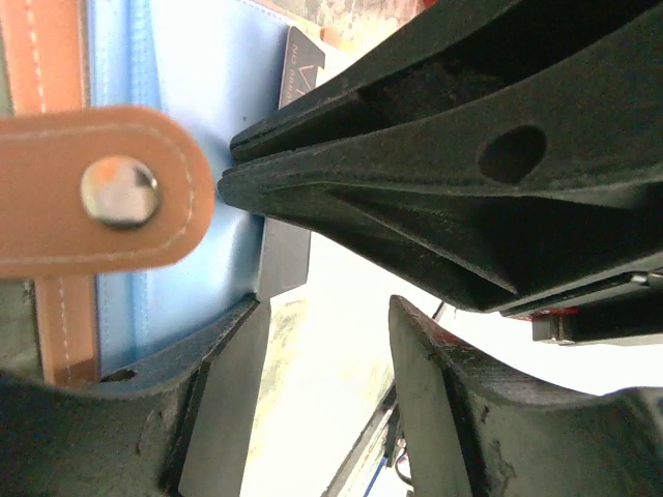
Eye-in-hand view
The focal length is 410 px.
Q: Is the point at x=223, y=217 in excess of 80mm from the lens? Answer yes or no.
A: yes
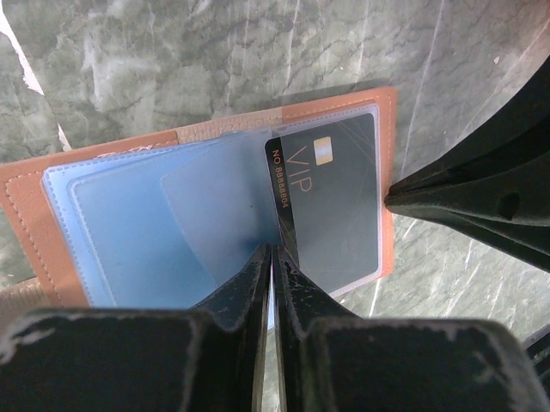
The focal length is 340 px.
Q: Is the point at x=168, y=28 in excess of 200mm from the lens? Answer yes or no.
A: no
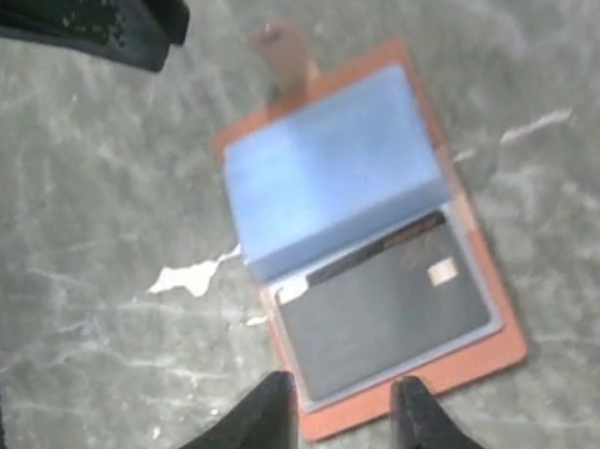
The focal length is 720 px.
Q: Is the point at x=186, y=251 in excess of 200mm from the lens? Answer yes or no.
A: yes
